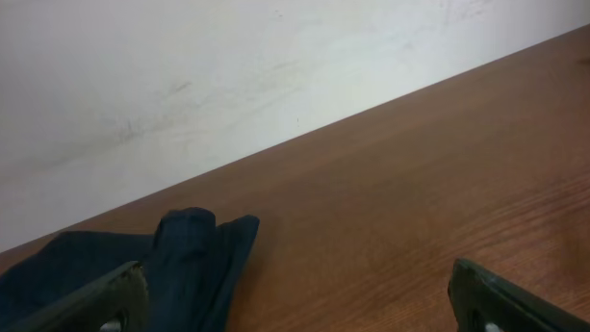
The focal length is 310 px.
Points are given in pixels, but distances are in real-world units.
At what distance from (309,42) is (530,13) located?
1.685 ft

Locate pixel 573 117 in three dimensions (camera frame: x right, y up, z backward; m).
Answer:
(0.389, 0.067, -0.425)

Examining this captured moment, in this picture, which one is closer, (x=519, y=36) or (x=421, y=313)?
(x=421, y=313)

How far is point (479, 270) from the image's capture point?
8.1 centimetres

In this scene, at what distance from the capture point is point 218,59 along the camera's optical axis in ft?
1.816

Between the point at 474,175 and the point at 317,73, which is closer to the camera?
the point at 474,175

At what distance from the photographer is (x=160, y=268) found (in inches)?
10.67

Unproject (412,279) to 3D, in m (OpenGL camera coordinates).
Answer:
(0.108, -0.105, -0.285)

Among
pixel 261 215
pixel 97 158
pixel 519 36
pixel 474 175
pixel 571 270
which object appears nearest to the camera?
pixel 571 270

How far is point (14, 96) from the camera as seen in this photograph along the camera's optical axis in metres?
0.501

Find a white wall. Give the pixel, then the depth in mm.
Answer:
(232, 70), 567 mm

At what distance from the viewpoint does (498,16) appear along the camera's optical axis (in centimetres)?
65.6

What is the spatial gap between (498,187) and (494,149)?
0.280ft

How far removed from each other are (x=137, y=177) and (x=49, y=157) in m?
0.142

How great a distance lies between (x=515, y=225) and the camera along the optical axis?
30.2 centimetres

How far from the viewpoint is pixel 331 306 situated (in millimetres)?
286

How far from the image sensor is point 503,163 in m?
0.386

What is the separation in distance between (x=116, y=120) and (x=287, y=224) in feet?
1.211
